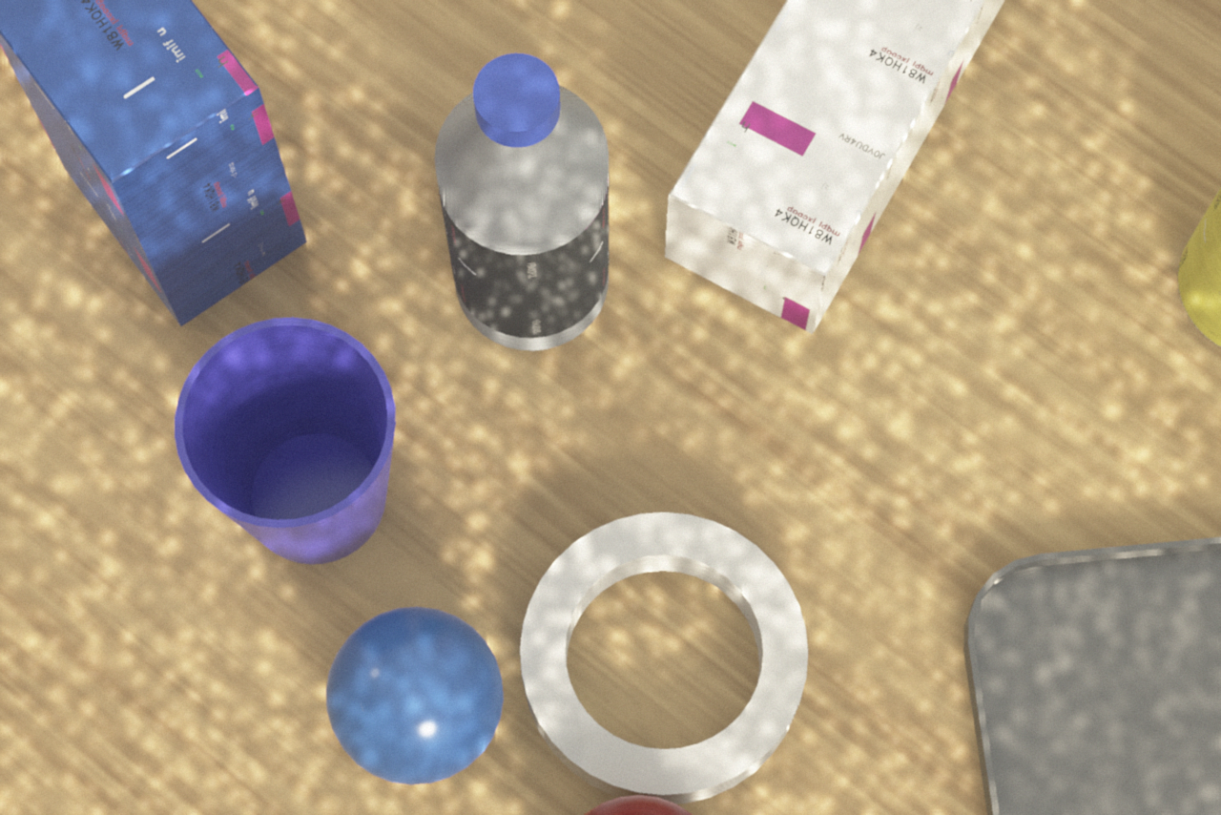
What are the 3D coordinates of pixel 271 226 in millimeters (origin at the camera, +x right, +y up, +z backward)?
(-136, 73, -964)

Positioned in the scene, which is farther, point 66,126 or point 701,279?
point 701,279

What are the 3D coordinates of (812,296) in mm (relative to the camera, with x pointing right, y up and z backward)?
(80, 44, -950)

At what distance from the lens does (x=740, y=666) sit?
0.943 metres

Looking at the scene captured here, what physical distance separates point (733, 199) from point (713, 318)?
70 millimetres

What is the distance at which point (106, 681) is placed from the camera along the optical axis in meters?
0.941

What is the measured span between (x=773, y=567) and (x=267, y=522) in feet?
0.656

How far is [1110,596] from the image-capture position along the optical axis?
949 millimetres

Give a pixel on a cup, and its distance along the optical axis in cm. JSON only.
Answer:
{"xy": [290, 436], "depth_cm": 96.6}

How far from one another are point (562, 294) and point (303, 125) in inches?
6.24

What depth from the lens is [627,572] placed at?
0.946 m

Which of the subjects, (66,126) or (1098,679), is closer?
(66,126)

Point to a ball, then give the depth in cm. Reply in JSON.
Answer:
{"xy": [414, 695], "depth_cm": 87.2}

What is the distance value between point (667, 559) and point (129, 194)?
9.83 inches

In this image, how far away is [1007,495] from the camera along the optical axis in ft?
3.166

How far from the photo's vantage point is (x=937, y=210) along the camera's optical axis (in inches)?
39.55

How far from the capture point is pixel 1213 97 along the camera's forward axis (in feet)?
3.350

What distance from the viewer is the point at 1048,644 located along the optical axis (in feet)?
3.092

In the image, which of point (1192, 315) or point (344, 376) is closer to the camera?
point (344, 376)
